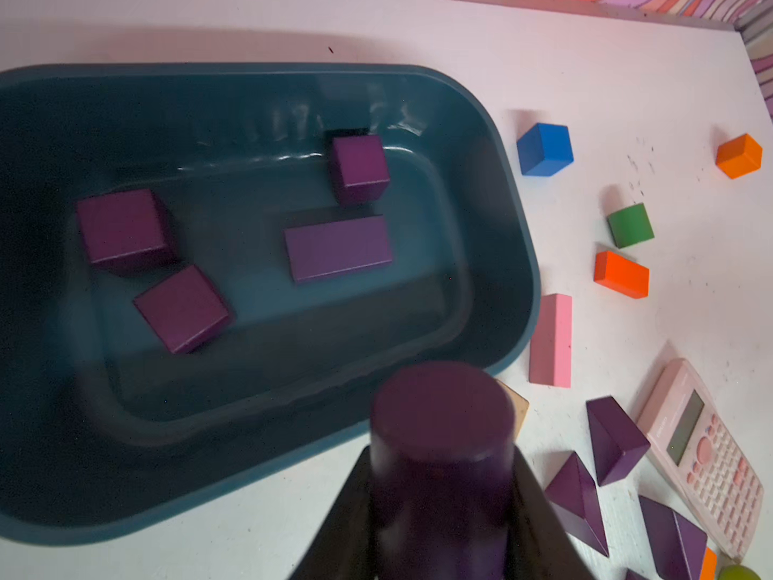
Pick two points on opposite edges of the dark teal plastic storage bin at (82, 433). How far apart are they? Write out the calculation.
Physical size ~ 16.4 cm
Edge pixels: (228, 65), (230, 490)
Apparent size = sqrt((230 - 228)**2 + (490 - 65)**2) = 425 px
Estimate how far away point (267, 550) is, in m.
0.188
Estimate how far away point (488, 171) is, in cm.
22.3
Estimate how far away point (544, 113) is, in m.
0.320
